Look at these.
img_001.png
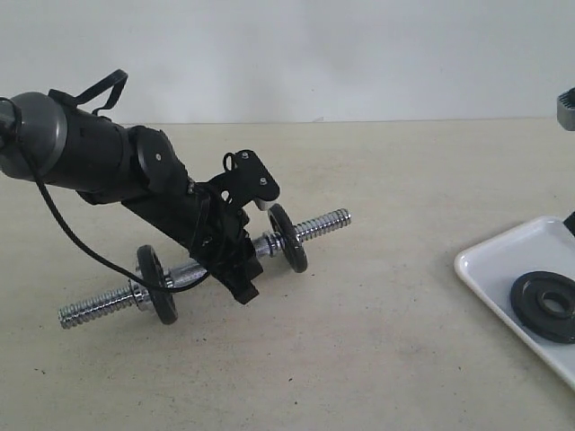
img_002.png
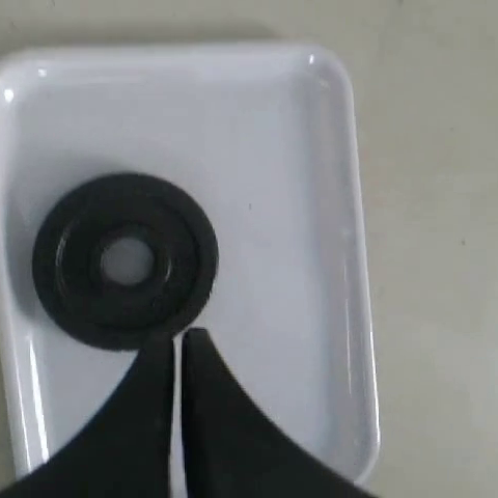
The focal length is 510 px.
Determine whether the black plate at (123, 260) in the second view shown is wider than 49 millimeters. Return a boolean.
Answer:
true
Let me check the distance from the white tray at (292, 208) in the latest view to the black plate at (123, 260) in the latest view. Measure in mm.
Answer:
~96 millimeters
